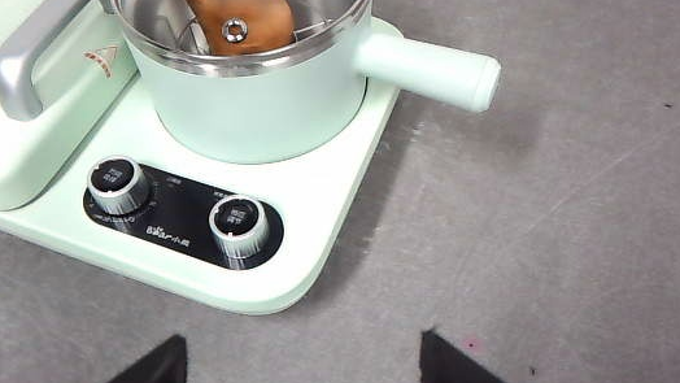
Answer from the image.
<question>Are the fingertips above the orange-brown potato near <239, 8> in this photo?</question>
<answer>No.</answer>
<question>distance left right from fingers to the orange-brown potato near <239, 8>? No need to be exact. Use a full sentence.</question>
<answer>The TCP must translate sideways to align with the orange-brown potato near <239, 8>, by 4 cm left.</answer>
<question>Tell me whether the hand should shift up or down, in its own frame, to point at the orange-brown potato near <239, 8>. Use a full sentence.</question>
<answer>To aim directly at the orange-brown potato near <239, 8>, the end effector must shift, in its own frame, up.</answer>
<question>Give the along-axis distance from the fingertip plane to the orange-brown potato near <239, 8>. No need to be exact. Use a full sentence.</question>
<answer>Ignoring sideways offset, the orange-brown potato near <239, 8> is ahead of the fingertips along the tool axis by 27 cm.</answer>
